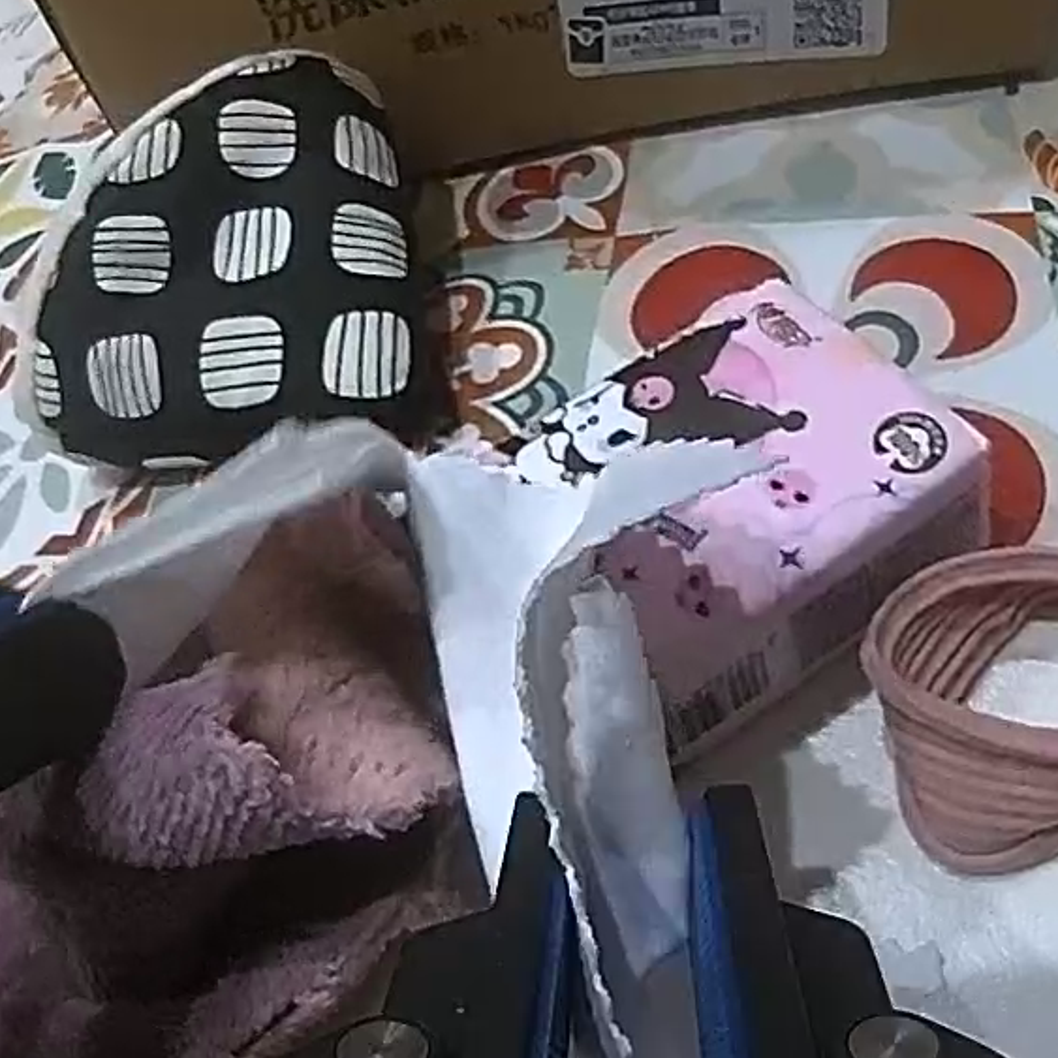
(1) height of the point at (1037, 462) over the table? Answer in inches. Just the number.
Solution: 0.0
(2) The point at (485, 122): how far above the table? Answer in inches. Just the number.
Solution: 0.6
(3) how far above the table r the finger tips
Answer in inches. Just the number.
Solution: 1.3
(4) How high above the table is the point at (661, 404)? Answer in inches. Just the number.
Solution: 1.1
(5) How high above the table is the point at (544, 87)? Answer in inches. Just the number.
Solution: 0.8
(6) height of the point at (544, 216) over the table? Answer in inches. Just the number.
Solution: 0.0
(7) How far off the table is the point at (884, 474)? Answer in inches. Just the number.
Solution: 1.1
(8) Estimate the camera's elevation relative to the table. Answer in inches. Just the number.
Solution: 6.1
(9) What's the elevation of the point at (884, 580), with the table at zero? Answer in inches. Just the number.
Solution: 0.6
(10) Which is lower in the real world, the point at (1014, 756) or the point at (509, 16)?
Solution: point at (1014, 756)
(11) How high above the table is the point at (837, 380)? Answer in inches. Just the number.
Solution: 1.1
